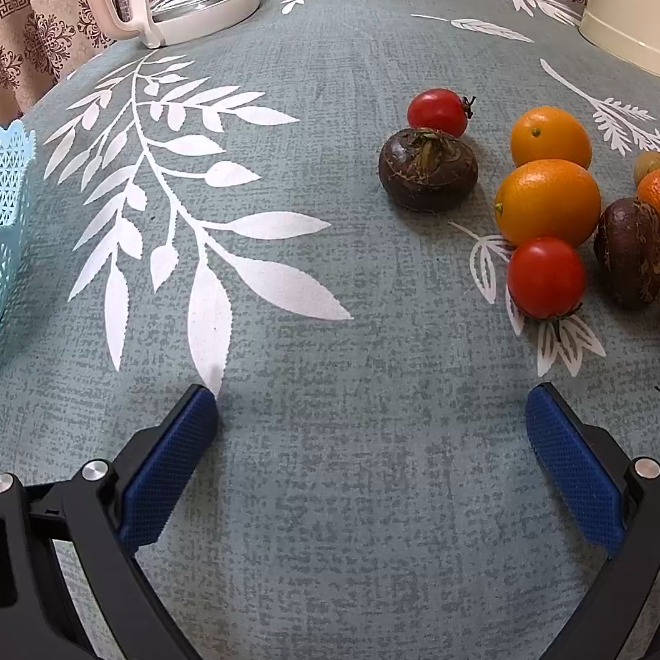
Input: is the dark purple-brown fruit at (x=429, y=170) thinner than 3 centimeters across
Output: no
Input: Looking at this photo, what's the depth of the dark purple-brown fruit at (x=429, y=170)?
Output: That's 14.1 centimeters.
